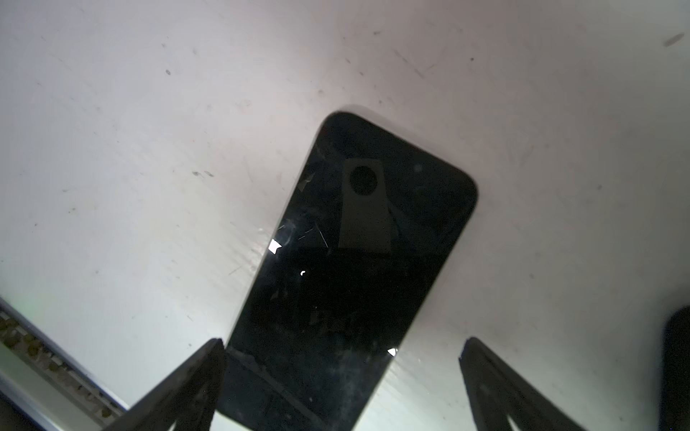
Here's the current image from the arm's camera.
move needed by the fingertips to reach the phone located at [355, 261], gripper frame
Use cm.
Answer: right by 0.6 / up by 2.0 / forward by 2.6
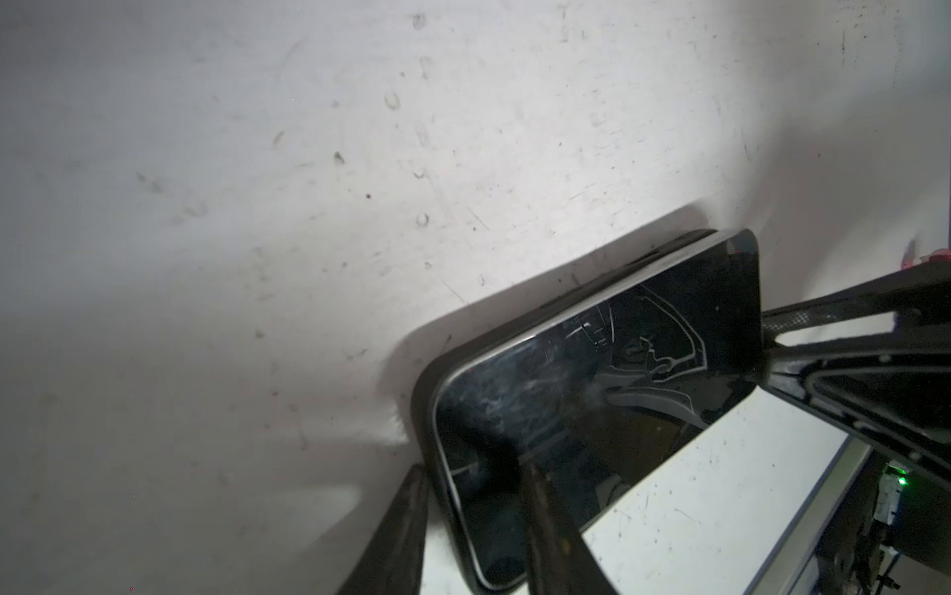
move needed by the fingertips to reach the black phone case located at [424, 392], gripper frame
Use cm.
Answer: left by 1.2 / up by 2.6 / forward by 0.6
